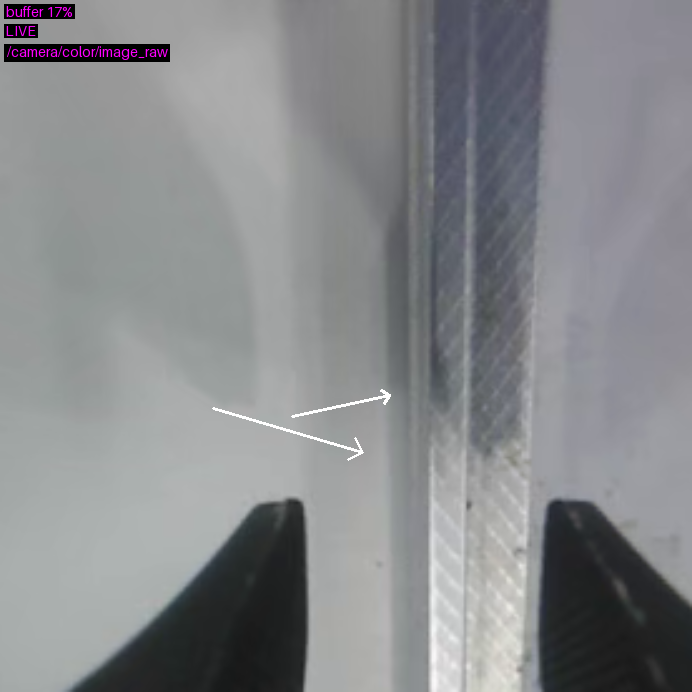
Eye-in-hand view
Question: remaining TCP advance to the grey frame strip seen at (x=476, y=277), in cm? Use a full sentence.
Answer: Depth-wise, along the approach, the grey frame strip seen at (x=476, y=277) lies in front of the fingers by 4.1 centimetres.

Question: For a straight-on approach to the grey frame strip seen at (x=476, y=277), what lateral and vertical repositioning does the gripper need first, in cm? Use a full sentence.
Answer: In the wrist camera view, aligning the jaws with the grey frame strip seen at (x=476, y=277) takes a move of 0.8 centimetres to the right and 3.0 centimetres up.

